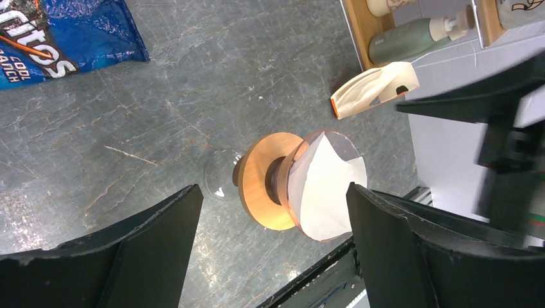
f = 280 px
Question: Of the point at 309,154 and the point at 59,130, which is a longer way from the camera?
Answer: The point at 59,130

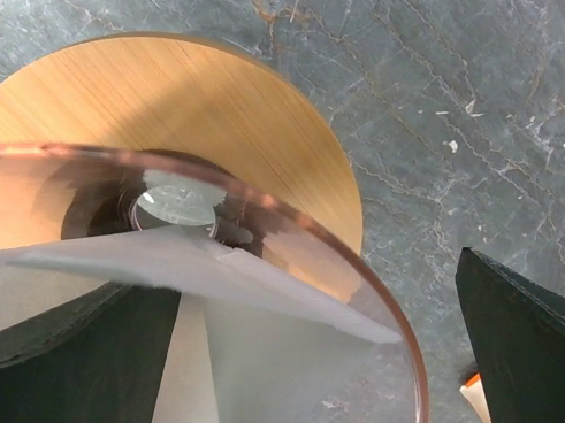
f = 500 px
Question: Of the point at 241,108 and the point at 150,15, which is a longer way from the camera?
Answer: The point at 150,15

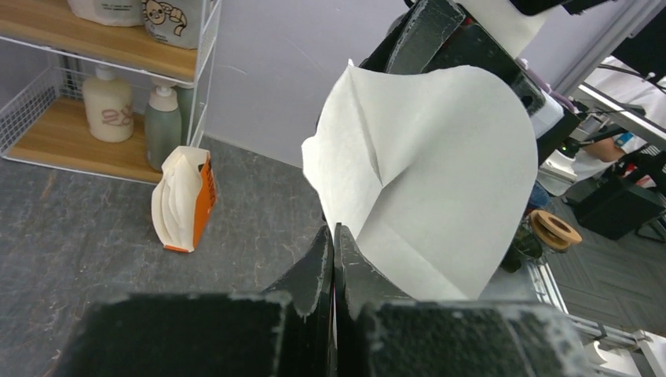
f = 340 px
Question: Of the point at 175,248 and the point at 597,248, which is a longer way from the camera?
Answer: The point at 597,248

